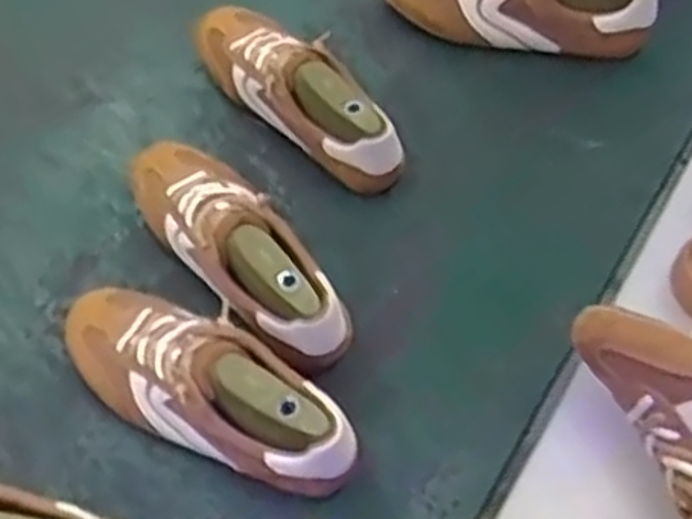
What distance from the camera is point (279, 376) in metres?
0.670

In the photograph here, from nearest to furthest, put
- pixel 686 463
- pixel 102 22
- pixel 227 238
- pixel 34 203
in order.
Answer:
pixel 686 463 → pixel 227 238 → pixel 34 203 → pixel 102 22

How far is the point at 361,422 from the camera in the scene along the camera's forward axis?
28.73 inches

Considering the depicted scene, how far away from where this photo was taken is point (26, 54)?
96.6cm

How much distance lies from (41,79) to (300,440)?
50.5cm

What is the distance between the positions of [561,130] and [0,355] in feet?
1.741

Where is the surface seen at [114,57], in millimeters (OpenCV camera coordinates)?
(-242, -212, 953)

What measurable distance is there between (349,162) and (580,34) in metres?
0.265

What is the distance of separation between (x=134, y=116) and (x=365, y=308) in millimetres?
312

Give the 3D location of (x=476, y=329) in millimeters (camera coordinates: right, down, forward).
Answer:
(105, 55, 747)

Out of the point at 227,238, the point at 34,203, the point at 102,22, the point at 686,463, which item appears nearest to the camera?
the point at 686,463

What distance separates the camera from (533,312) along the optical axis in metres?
0.756

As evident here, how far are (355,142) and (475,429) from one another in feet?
0.845

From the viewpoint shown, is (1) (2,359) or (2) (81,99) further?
(2) (81,99)

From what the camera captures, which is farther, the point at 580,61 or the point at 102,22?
the point at 102,22

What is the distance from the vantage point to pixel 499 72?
89.2 centimetres

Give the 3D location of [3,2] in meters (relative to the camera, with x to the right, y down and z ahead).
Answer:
(-0.380, -0.285, 1.005)

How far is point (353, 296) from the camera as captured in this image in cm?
79.2

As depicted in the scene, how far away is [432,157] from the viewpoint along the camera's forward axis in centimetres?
86.7

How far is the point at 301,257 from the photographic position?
73.9 cm

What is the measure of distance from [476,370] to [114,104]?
1.468 feet

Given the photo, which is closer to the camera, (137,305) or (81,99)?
(137,305)

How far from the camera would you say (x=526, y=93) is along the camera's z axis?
87.6 cm
